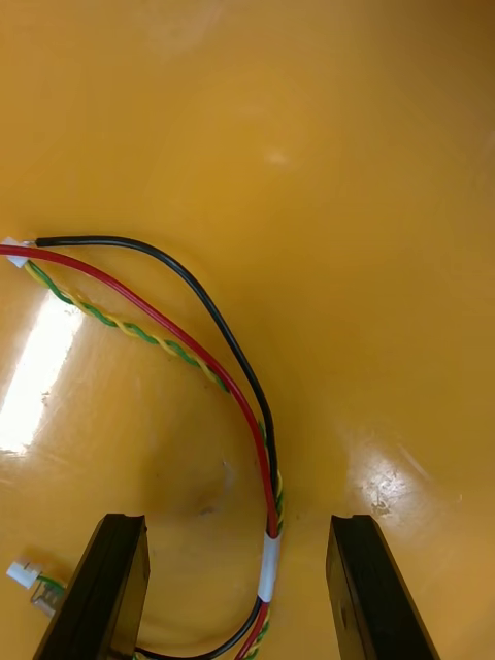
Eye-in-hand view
Does pixel <386, 344> appear closer to the camera than pixel <268, 595> in this picture? True or false?
true

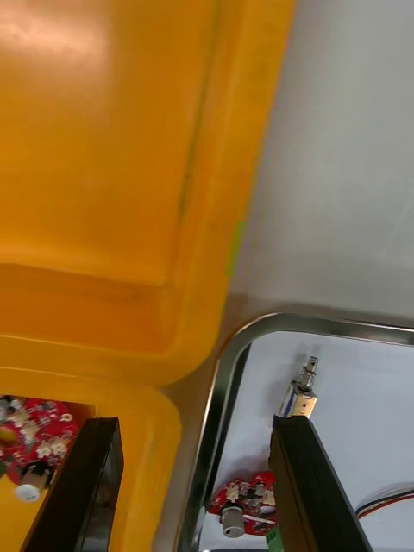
Does pixel <269, 55> appear closer to the camera than pixel <219, 88> in this picture? True or false?
true

